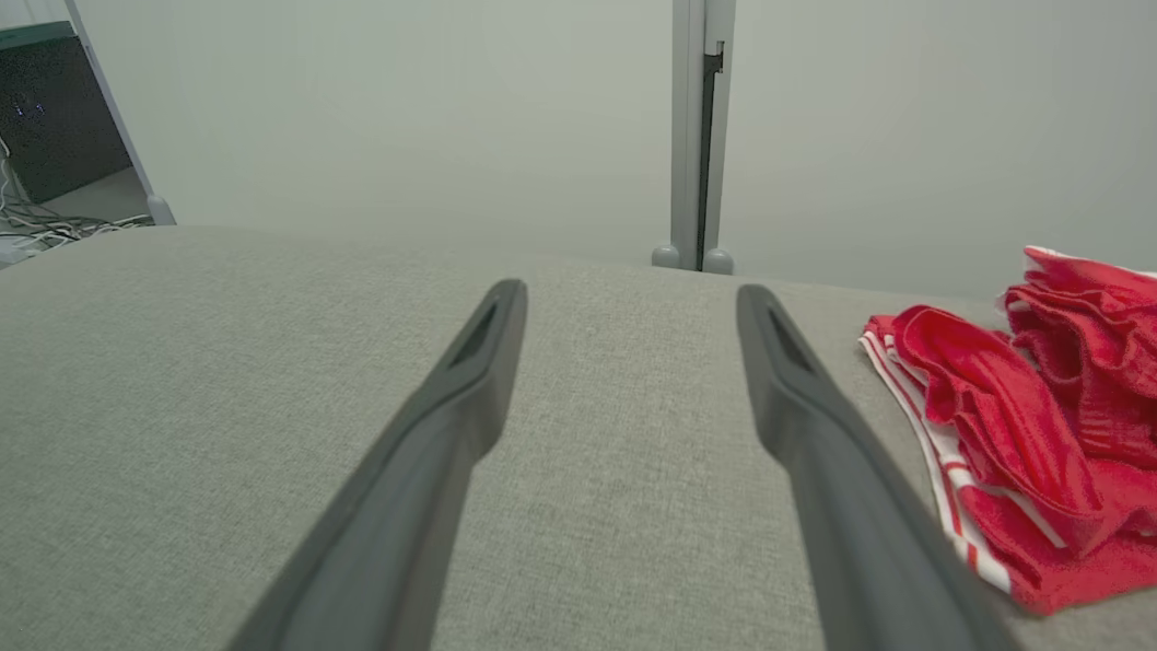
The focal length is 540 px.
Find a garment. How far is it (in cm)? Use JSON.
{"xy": [1124, 445], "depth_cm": 20.7}
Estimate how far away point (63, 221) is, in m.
1.443
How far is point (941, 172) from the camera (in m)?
0.590
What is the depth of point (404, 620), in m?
0.055
